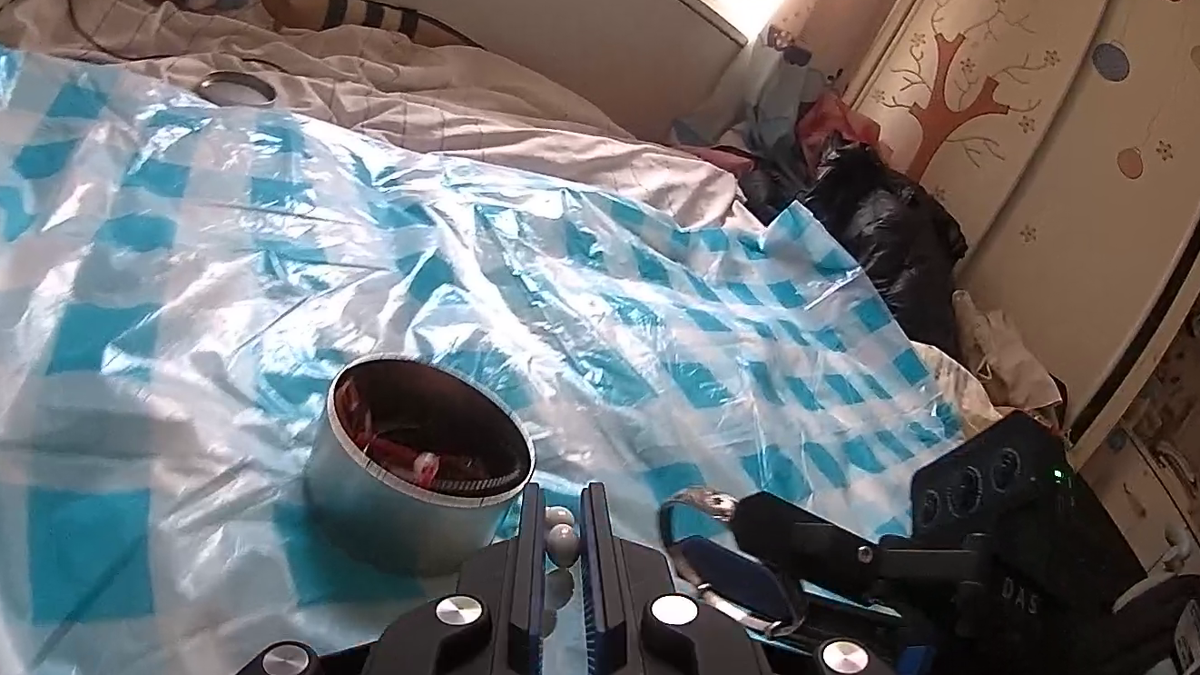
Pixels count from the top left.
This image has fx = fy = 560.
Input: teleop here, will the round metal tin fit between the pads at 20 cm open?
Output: Yes.
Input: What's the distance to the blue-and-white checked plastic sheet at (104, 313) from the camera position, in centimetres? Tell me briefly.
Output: Roughly 21.2 cm from the viewpoint.
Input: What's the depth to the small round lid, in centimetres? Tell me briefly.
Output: About 52.8 cm.
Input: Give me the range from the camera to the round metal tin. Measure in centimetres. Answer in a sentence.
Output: The round metal tin sits about 20.5 cm away.
